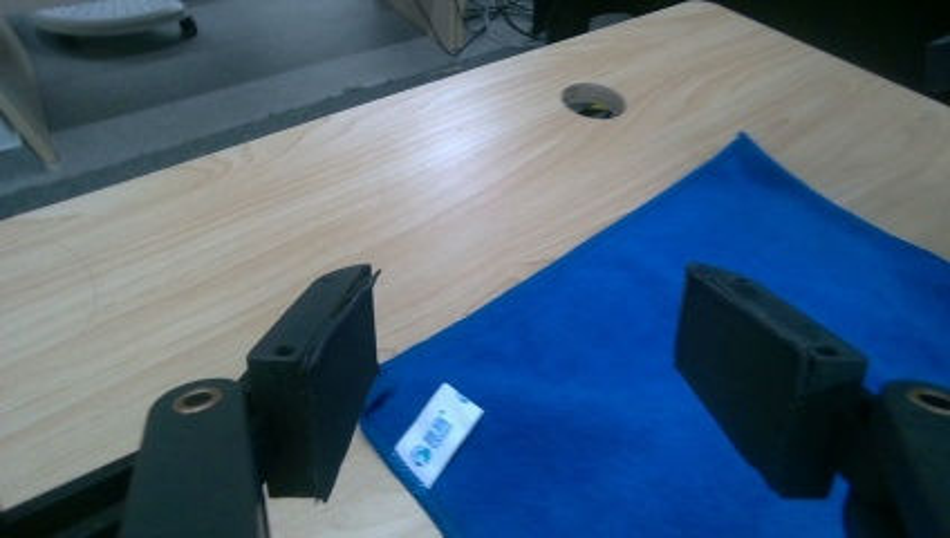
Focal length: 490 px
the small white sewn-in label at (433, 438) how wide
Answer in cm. 2.1 centimetres
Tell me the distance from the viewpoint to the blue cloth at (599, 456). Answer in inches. 7.7 inches
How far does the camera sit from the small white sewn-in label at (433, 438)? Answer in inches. 7.8 inches
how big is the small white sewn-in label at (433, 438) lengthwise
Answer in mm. 36 millimetres
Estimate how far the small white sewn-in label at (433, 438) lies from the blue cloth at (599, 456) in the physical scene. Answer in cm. 6.7 centimetres
